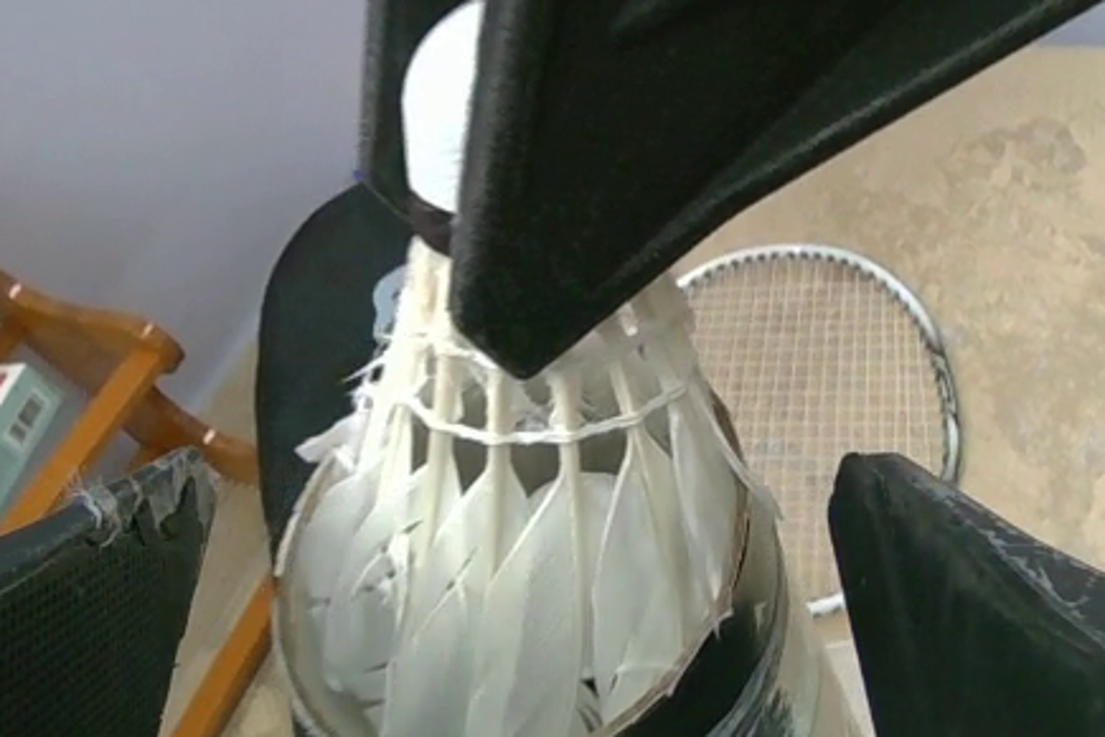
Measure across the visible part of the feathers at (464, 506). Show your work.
Physical size: about 5.5 cm
Edge pixels: (318, 453), (731, 602)
Size in pixels = sqrt((731 - 318)^2 + (602 - 453)^2) = 439 px
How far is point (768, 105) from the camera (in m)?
0.11
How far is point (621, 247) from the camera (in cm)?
10.9
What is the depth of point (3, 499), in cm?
54.7
